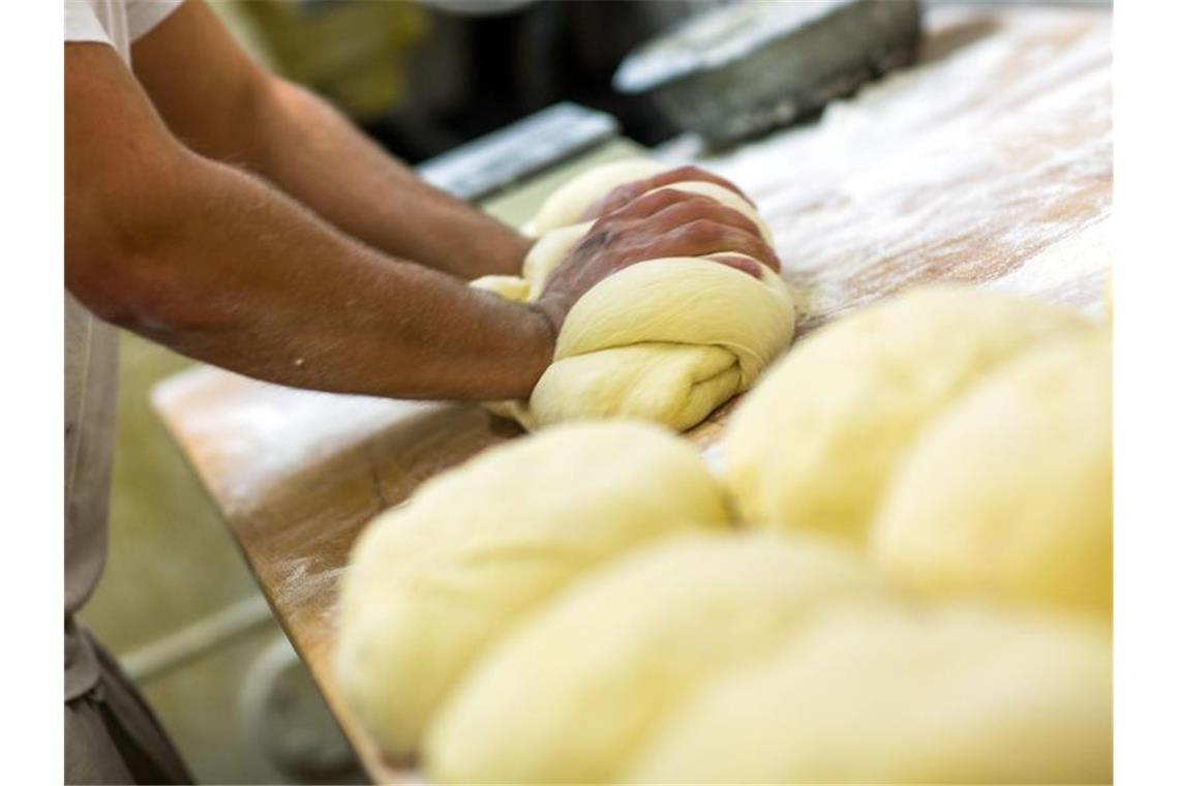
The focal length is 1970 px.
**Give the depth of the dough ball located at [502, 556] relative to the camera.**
0.996 metres, roughly.

